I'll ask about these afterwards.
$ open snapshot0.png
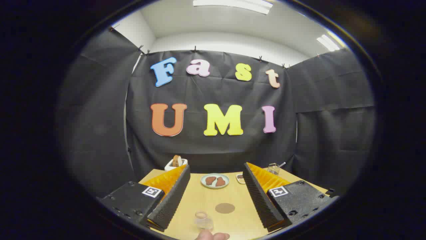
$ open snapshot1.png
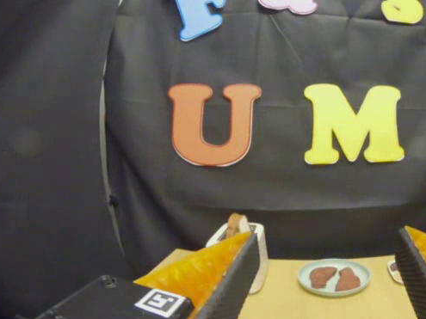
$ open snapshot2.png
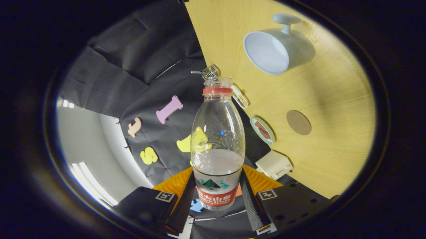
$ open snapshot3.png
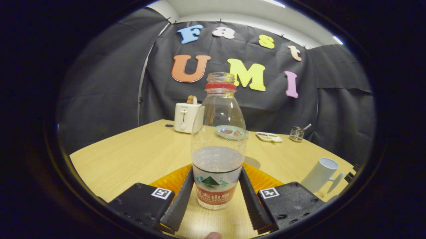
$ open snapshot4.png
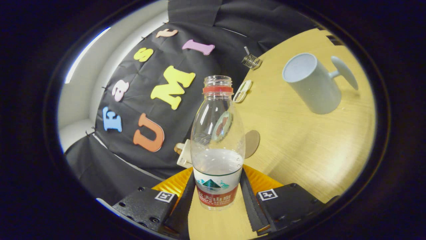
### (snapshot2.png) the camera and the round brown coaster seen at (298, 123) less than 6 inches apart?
no

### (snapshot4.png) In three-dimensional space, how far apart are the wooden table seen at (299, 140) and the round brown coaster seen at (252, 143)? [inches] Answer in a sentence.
Going straight from the wooden table seen at (299, 140) to the round brown coaster seen at (252, 143) covers 6.4 inches.

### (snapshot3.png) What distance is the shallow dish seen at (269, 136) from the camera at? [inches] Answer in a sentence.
In camera coordinates, the shallow dish seen at (269, 136) has a depth of 23.0 inches.

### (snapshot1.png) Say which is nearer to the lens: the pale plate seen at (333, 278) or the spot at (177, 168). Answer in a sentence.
Out of the pale plate seen at (333, 278) and the spot at (177, 168), closest to the camera is the pale plate seen at (333, 278).

